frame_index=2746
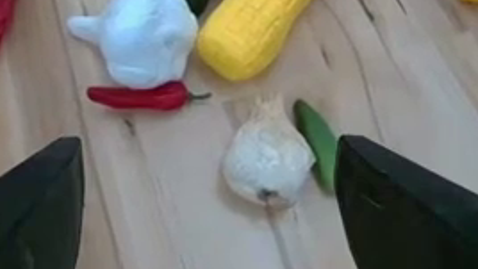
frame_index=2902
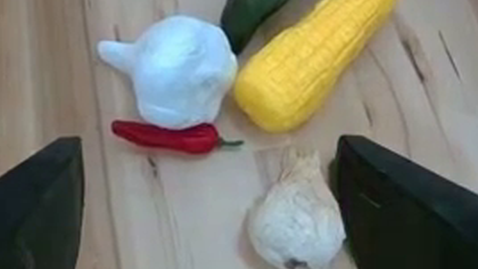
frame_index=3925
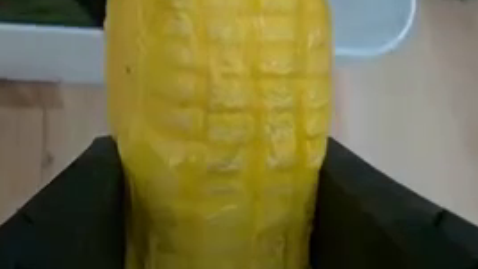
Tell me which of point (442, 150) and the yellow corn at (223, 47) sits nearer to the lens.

yellow corn at (223, 47)

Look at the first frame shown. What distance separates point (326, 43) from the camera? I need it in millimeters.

341

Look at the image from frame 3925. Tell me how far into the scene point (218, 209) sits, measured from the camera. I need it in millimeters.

88

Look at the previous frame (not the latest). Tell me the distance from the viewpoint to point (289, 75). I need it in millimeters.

286

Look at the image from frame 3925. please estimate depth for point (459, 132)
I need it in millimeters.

305

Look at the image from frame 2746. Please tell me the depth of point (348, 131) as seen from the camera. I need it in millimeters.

325

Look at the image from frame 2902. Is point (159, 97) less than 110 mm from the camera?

nope

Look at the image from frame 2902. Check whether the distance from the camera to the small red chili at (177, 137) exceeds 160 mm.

yep

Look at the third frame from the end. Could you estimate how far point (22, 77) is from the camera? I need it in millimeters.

317

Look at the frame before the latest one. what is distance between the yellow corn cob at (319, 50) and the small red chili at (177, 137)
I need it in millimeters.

83

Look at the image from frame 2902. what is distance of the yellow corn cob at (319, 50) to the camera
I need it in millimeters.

292

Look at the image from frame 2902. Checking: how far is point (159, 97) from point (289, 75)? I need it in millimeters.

65

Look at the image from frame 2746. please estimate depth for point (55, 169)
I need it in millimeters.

87

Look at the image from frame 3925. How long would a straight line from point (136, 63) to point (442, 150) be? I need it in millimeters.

243

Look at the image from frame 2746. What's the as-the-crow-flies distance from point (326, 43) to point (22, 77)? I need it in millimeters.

177

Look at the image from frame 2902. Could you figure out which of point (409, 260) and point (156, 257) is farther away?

point (156, 257)

